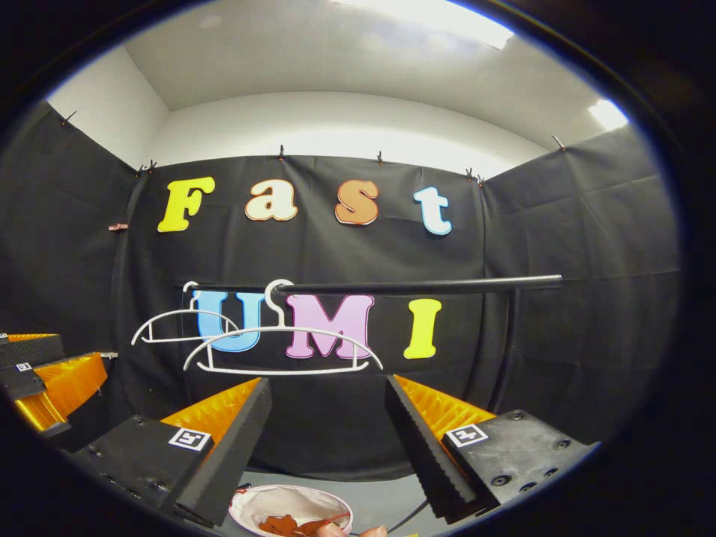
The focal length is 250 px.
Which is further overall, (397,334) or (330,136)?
(330,136)

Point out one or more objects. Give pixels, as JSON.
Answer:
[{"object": "floor", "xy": [368, 503]}]

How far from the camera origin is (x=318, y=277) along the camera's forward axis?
970mm

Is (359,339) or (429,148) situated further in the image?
(429,148)

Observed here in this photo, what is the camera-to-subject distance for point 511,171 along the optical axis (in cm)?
110.9

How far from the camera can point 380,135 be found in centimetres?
146.4

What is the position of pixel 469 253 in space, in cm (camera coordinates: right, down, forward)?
(58.6, -8.8, 115.4)

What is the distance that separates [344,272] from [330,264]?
2.89 inches

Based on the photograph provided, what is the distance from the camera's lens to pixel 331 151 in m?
1.247

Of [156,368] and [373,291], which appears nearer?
[373,291]

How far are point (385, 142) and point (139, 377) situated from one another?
6.814 feet

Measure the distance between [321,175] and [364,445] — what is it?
1.517m

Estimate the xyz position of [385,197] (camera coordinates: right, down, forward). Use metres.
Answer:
(0.145, -0.394, 1.124)

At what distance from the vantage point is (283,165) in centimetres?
103.2

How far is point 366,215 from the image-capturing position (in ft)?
3.525

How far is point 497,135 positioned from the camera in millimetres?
1914

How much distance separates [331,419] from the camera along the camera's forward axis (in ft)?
2.829

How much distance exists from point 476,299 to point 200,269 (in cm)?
130.6
